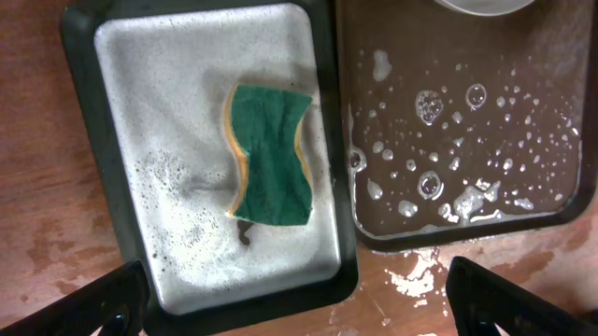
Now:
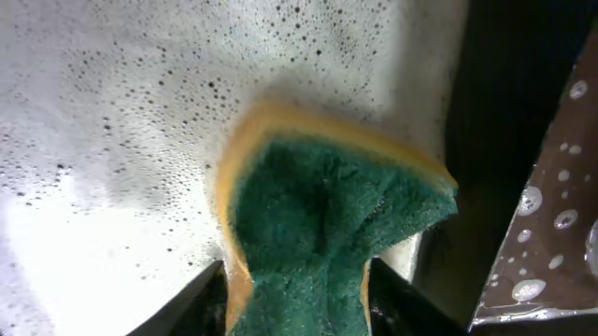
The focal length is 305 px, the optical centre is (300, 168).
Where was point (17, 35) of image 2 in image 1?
[180, 107]
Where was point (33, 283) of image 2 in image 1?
[164, 212]
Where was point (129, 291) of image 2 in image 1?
[205, 216]
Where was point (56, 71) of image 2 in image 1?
[189, 117]
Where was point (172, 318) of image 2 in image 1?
on the gripper
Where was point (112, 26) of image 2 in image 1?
[209, 101]
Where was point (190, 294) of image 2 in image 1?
on the gripper
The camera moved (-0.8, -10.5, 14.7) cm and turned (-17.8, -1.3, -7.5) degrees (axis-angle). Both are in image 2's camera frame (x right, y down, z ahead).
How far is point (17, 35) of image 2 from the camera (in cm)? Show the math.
Match in image 1: (180, 107)
Lens distortion: small
With the camera's turn undone = (180, 107) rotated by (17.8, 1.3, 7.5) degrees = (190, -18)
Parallax in x = 190 − 17 = 173 px
Pixels from centre = 190 − 300 = -110 px
Depth = (focal length × move right − pixels from centre × move ahead) / parallax = (305 × (-0.8) − (-110) × 14.7) / 173 = (-244 − (-1617)) / 173 = 1373 / 173 = 7.9 cm
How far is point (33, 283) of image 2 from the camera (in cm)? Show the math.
Match in image 1: (164, 212)
Lens distortion: small
With the camera's turn undone = (164, 212) rotated by (17.8, 1.3, 7.5) degrees = (172, 99)
Parallax in y = 99 − 283 = -184 px
Pixels from centre = 99 − 168 = -69 px
Depth = (focal length × move down − pixels from centre × move ahead) / parallax = (305 × (-10.5) − (-69) × 14.7) / (-184) = (-3202.5 − (-1014.3)) / (-184) = -2188.2 / (-184) = 11.9 cm
